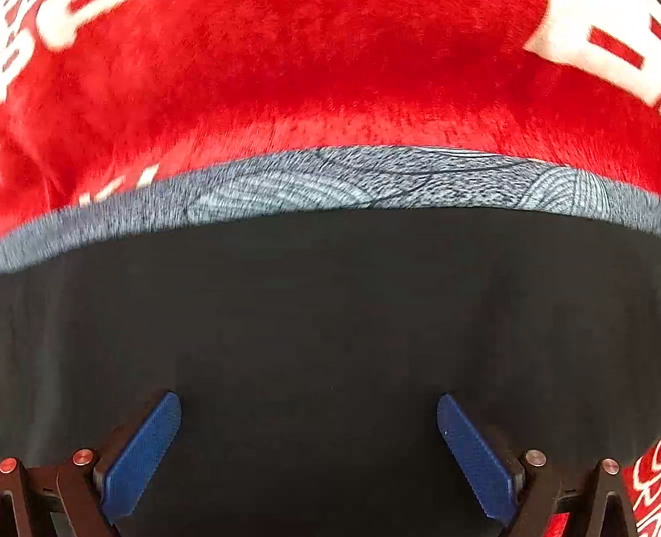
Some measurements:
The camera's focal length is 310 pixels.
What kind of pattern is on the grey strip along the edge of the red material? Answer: It has curved, fan-like line patterns on a speckled grey background.
How far from the camera would you say the surface at 119,299 is? Answer: 14 centimeters
Is the surface at 81,466 nearer to the camera than the spot near 314,361, or the other way round? Answer: the surface at 81,466
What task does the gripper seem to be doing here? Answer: It seems to be reaching down to handle a piece of dark fabric.
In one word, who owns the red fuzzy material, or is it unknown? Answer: Unknown
Find the distance between the surface at 72,168 and the spot near 314,361. Answer: 23 centimeters
